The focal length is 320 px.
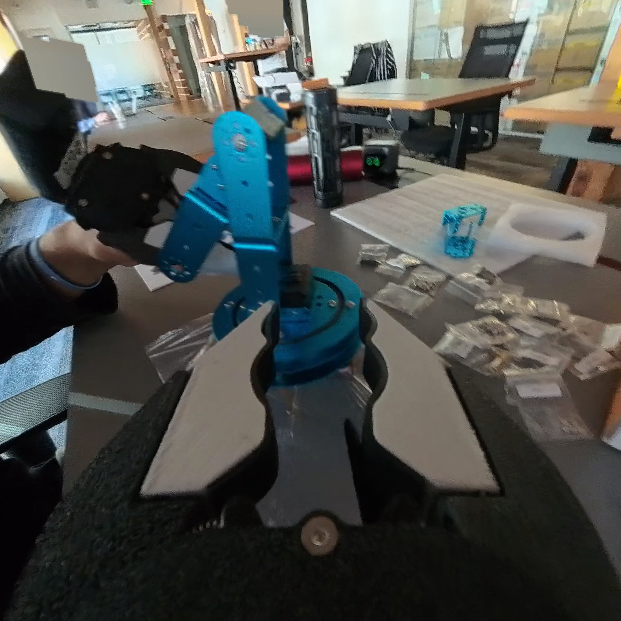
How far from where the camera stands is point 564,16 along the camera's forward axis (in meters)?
3.15

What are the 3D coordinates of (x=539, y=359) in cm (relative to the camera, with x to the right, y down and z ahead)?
(20.1, 4.4, 26.4)

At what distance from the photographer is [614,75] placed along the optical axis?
182.5 cm

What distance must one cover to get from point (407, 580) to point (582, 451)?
24.2 centimetres

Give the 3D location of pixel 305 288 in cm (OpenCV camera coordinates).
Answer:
(-0.3, -1.4, 22.6)

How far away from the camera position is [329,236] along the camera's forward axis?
1.715 feet

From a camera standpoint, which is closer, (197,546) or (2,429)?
(197,546)

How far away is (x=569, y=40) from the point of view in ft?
10.40

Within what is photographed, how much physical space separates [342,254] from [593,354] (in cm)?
30.9

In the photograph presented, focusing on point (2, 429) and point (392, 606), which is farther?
point (2, 429)

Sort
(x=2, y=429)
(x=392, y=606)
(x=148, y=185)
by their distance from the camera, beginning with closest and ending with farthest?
1. (x=392, y=606)
2. (x=148, y=185)
3. (x=2, y=429)

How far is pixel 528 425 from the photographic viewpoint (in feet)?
0.73

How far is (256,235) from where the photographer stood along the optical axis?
0.19 m

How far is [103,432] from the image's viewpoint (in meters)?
0.27

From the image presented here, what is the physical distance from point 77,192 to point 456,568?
0.32 metres

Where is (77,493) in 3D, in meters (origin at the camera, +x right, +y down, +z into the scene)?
(-0.045, 0.036, 0.061)

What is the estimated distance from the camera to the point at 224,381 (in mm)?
88

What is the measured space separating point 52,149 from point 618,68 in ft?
9.10

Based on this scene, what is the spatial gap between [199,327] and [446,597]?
0.36 meters

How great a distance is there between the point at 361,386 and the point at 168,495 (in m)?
0.23

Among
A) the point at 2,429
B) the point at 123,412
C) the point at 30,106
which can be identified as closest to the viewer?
the point at 30,106

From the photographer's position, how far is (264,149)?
0.16m

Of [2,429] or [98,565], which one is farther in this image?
[2,429]
